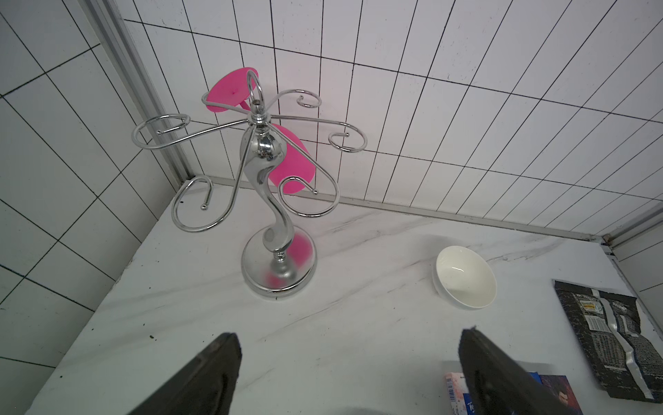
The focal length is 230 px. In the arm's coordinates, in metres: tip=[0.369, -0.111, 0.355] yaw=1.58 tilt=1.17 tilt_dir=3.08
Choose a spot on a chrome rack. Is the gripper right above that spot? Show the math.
Chrome rack: at (260, 151)
Where the gripper would land: (304, 396)
Offset right in the image ≈ -0.078 m
Offset up in the image ≈ 0.190 m
Image right, in the arm's axes = (cos(yaw), sin(yaw)) = (cos(1.58), sin(1.58)) = (-0.009, 1.000)
Image up, in the arm's axes = (-sin(yaw), cos(yaw)) = (-1.000, -0.009)
Move = offset right × image right + offset up × image up = -0.078 × (-0.009, 1.000) + 0.190 × (-1.000, -0.009) = (-0.189, -0.080) m
Goal = tip + move = (0.369, -0.111) + (-0.189, -0.080) = (0.180, -0.191) m
Distance to move = √((-0.189)² + (-0.080)²) = 0.205 m
Lined up (within 0.02 m)? 0.205 ≥ 0.02, so no
